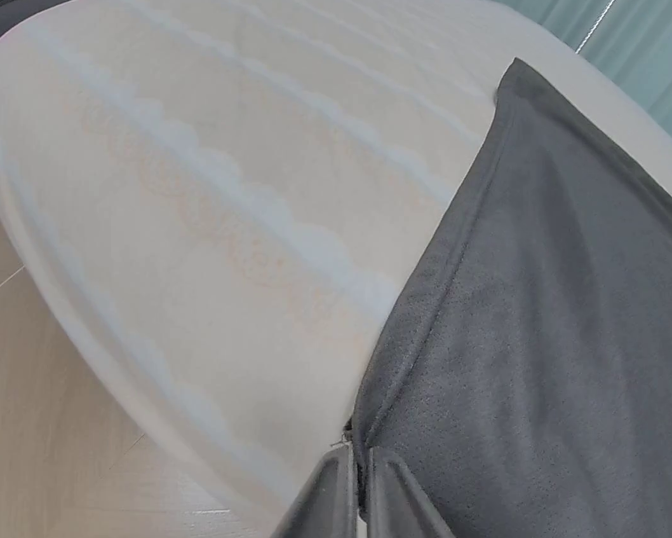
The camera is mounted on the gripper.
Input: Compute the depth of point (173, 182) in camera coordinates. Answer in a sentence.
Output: Relative to the camera, point (173, 182) sits at a depth of 12.9 cm.
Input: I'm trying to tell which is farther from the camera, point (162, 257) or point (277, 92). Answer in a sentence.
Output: Between point (162, 257) and point (277, 92), the object deeper in the scene is point (277, 92).
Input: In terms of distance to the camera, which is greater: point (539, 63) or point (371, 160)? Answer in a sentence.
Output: Ranking point (539, 63) and point (371, 160) by depth, the farther comes out as point (539, 63).
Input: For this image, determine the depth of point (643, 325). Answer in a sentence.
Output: The z-distance from the camera to point (643, 325) is 14.9 cm.
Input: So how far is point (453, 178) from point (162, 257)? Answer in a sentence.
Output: The straight-line distance between point (453, 178) and point (162, 257) is 14.6 cm.
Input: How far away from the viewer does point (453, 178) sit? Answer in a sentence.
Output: The depth at point (453, 178) is 17.1 cm.
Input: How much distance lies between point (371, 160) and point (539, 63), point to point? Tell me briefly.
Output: Straight-line distance, point (371, 160) to point (539, 63): 52.9 cm.
